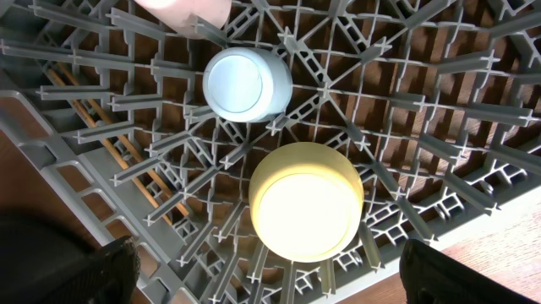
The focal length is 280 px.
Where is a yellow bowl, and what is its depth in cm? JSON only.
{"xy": [307, 193], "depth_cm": 23.9}
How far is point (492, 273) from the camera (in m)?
0.33
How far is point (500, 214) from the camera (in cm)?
28.8
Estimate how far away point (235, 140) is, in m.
0.32
